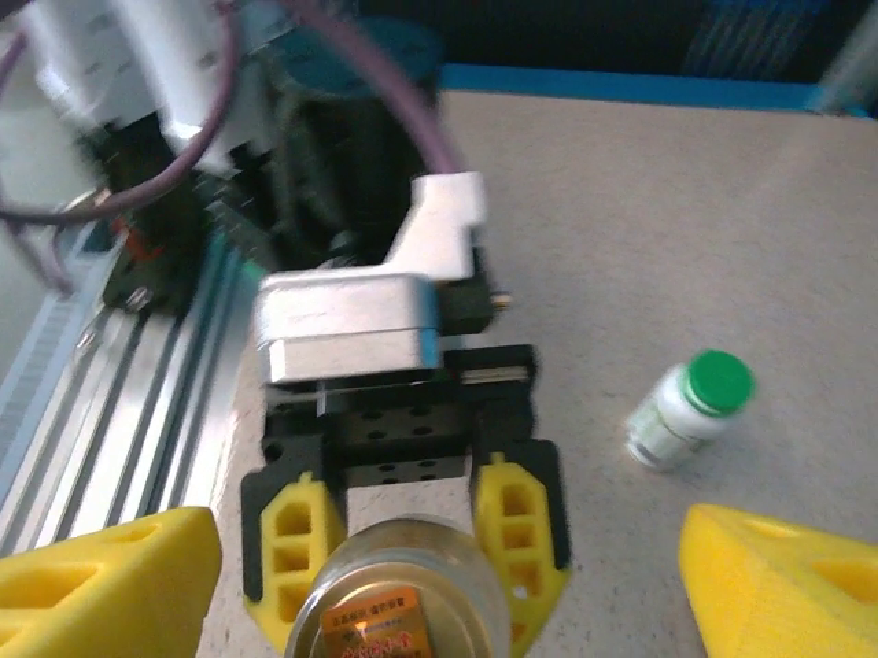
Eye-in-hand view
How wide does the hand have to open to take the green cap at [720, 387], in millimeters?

The green cap at [720, 387] is approximately 38 mm in width.

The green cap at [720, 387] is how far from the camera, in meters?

The green cap at [720, 387] has a depth from the camera of 0.318 m.

